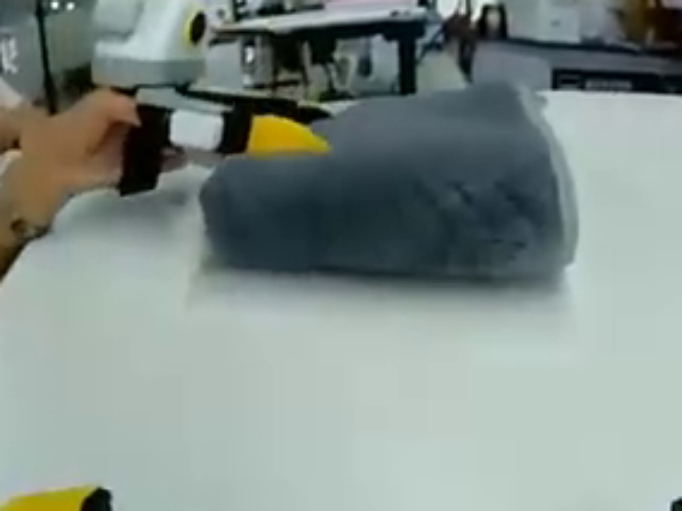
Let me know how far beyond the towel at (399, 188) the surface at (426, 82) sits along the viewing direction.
around 8.1 feet

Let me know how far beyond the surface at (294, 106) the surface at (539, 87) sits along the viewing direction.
around 5.5 feet

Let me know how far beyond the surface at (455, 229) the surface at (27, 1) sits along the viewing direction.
around 14.5 feet

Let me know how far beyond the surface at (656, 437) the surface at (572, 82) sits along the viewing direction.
around 6.2 feet

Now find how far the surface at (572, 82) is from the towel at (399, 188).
around 7.3 feet

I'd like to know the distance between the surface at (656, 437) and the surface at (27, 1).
around 22.0 feet

